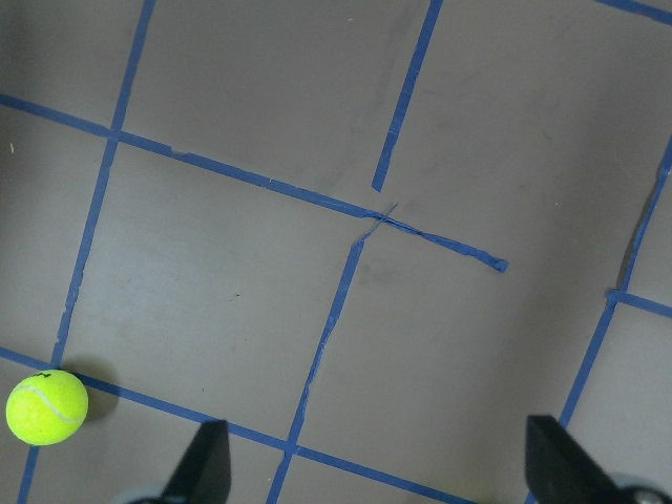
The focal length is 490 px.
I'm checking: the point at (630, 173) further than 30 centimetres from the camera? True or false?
true

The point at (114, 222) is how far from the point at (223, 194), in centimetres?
10.8 centimetres

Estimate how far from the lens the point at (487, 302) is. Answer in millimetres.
453 millimetres

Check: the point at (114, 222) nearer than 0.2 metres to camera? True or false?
false

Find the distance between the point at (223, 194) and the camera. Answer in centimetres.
45.1 centimetres

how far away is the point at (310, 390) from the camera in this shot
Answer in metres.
0.471 metres

